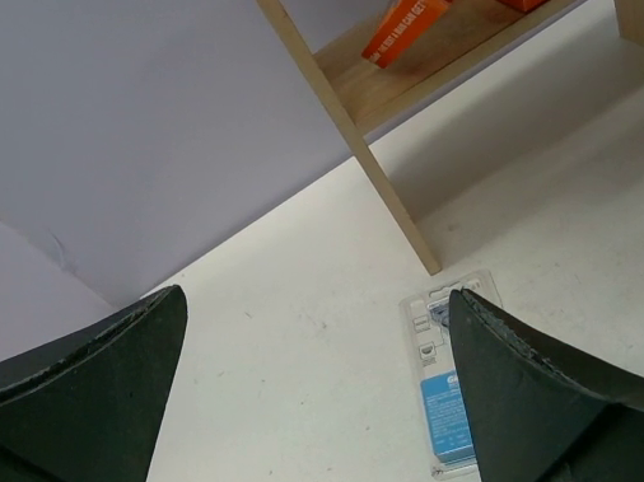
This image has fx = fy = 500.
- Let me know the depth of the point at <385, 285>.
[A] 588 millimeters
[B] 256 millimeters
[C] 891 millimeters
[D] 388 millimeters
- [A]
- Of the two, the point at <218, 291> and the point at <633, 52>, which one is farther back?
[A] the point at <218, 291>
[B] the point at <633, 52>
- [A]
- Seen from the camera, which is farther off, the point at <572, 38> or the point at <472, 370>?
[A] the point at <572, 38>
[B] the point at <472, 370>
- [A]
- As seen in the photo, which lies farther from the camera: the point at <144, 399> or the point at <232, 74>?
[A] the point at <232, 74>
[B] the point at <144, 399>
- [A]
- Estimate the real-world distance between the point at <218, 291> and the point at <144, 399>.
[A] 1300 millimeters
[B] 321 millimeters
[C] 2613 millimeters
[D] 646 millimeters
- [D]
